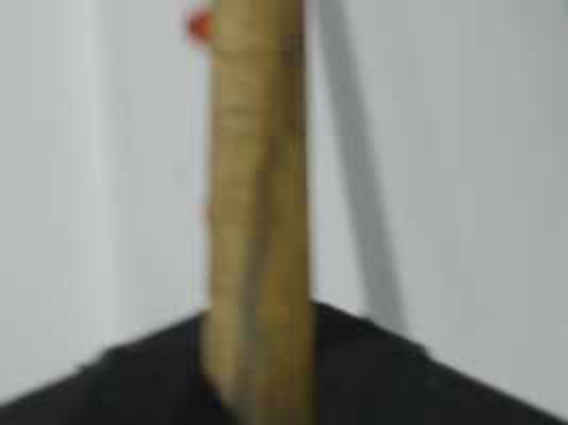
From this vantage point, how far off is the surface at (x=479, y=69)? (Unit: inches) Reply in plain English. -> Roughly 15.6 inches.
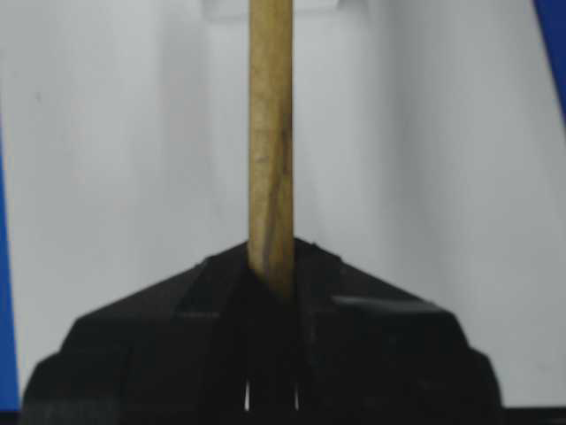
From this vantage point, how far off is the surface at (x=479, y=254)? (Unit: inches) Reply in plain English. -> Roughly 9.5 inches.
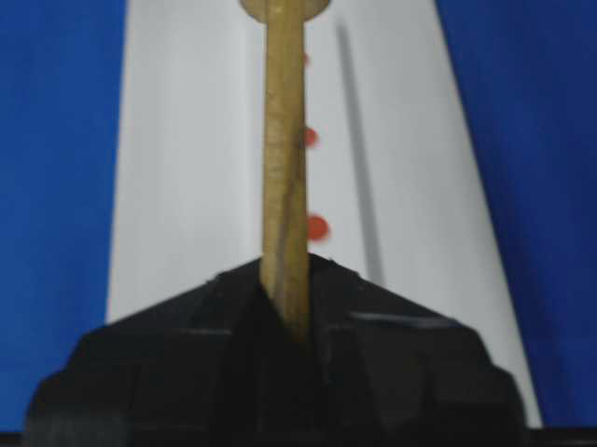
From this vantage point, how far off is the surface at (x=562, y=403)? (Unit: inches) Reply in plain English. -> Roughly 12.6 inches.
